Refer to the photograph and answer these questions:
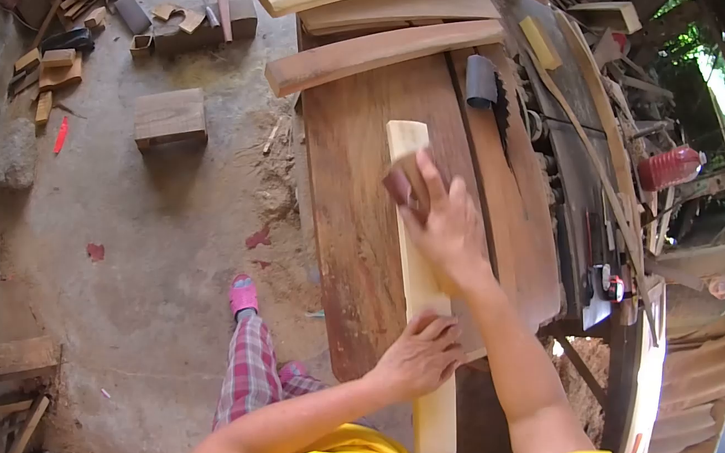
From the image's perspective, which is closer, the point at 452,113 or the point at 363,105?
the point at 363,105

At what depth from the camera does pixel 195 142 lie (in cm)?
118.8

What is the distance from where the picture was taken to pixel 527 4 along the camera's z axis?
3.060 feet

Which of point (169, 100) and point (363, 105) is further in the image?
point (169, 100)

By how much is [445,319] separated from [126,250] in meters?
1.178

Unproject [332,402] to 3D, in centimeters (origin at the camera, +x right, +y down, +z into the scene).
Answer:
(-3.3, 20.7, 35.8)

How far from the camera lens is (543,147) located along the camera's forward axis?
81.9 cm

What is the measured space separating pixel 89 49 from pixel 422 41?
61.73 inches

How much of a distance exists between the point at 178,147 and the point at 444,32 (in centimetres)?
105.7

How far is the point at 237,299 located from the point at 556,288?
1.008 metres

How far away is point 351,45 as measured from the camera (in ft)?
1.610

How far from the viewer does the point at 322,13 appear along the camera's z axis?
468 mm

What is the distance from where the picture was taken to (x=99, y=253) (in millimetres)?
1018

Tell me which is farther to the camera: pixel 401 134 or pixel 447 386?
pixel 401 134

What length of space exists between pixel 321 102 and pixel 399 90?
144mm

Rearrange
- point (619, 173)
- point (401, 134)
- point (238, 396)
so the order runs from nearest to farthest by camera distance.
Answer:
point (401, 134) < point (238, 396) < point (619, 173)

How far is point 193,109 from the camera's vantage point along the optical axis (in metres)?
1.079

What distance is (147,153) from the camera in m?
1.113

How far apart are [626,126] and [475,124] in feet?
4.083

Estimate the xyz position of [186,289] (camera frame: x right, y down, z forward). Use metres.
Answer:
(-0.646, 0.241, 1.119)

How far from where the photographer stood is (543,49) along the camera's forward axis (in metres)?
0.814

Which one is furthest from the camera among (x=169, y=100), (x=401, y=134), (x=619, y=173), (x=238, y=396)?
(x=169, y=100)

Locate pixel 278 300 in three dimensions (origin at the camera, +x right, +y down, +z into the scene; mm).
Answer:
(-319, 284, 1247)
